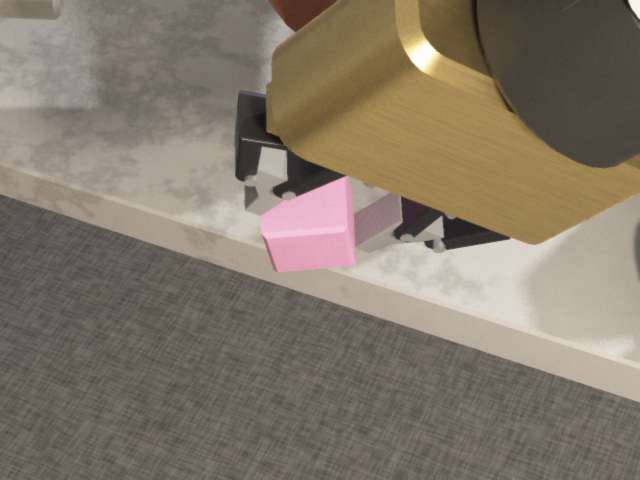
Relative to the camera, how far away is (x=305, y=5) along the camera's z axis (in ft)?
2.75

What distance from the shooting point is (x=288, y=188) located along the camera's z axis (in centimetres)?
47.9

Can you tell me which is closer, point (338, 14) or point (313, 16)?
point (338, 14)

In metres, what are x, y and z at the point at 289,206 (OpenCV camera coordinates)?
(-0.010, -0.011, 0.502)

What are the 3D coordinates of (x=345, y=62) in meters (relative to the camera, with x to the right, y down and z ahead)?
(0.007, -0.049, 0.418)

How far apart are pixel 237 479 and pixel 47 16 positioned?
1.11 metres

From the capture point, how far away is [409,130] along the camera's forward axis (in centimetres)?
42.9

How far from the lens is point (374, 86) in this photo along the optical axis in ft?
1.35

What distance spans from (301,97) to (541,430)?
5.053 ft

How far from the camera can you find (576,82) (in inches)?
15.66

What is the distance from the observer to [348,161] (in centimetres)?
44.3

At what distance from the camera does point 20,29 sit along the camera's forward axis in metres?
1.02

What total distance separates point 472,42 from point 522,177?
2.24 inches

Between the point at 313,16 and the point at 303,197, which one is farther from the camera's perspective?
the point at 313,16

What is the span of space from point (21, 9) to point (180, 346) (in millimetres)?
1214

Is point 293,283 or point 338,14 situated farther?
point 293,283

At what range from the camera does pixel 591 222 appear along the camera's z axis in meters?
0.88
